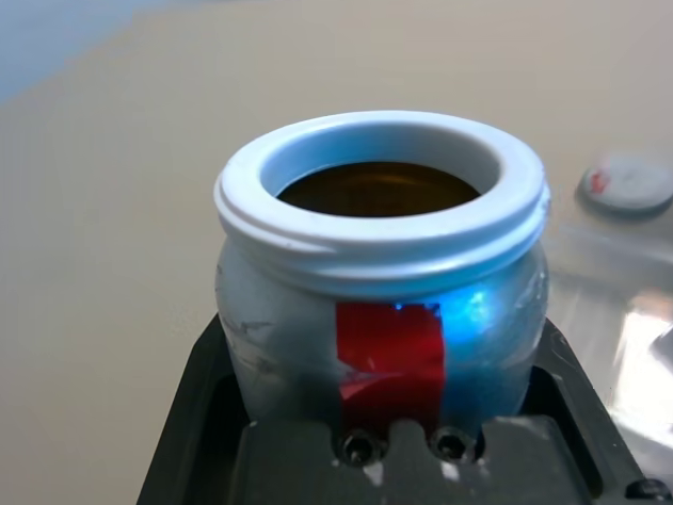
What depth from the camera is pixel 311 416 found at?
69mm

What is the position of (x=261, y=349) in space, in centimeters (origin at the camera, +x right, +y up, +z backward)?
(-1.2, -1.6, -6.9)

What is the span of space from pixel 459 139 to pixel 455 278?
0.111ft

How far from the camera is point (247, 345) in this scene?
0.071 meters

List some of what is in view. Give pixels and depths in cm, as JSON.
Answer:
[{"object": "bottle", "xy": [481, 354], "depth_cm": 6.5}]

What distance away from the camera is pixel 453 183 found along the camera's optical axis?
85mm

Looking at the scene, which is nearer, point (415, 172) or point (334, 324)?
point (334, 324)

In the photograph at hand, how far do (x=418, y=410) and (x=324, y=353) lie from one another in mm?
17

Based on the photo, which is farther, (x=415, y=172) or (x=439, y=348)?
(x=415, y=172)

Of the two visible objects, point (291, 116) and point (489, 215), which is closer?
point (489, 215)

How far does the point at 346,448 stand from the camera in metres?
0.062

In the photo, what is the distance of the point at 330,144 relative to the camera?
0.088m

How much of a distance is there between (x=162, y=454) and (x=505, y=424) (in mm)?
54

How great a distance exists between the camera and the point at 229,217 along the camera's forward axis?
6.6cm

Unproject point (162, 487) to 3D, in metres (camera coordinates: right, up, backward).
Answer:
(-0.026, -0.036, -0.063)

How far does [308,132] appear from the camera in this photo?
8.6cm

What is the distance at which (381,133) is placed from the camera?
0.088 metres
